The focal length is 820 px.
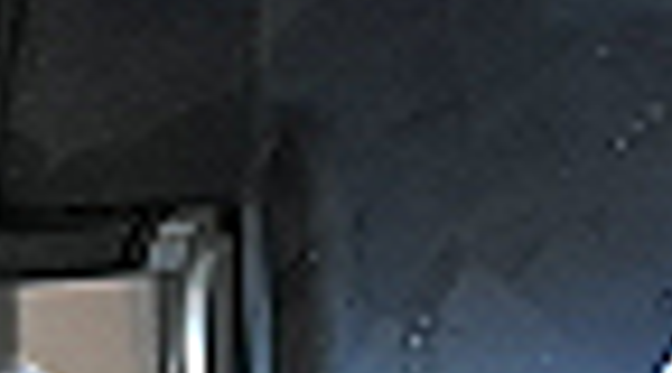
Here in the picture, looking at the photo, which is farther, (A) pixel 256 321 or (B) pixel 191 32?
(B) pixel 191 32

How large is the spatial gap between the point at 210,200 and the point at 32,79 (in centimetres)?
14.7

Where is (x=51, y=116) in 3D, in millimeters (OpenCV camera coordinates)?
(-173, -43, 483)

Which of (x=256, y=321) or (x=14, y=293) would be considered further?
(x=256, y=321)

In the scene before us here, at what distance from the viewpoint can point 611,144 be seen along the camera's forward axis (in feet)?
1.274

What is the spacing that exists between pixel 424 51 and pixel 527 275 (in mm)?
120

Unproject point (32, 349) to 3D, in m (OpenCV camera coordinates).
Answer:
(-0.096, 0.052, 0.248)

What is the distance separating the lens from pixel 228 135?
45.5 centimetres

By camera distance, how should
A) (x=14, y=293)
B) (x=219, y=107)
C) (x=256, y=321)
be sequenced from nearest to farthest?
(x=14, y=293)
(x=256, y=321)
(x=219, y=107)

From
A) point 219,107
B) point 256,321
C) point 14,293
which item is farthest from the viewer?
point 219,107

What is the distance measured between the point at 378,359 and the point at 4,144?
0.869 ft

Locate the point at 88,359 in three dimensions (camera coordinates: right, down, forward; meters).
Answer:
(-0.085, 0.060, 0.271)

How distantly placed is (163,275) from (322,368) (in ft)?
0.362

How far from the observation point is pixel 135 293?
29.5cm

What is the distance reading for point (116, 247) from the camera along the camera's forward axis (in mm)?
344

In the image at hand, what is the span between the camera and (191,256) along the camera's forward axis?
34.0cm

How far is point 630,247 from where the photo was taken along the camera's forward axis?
380mm

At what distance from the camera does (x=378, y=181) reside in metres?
0.406

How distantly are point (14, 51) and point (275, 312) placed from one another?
249mm

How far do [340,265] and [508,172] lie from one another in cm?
9.1

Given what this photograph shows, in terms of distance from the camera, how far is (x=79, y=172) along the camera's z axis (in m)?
0.469

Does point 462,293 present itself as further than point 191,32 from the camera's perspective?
No

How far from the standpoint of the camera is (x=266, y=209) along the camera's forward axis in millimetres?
415
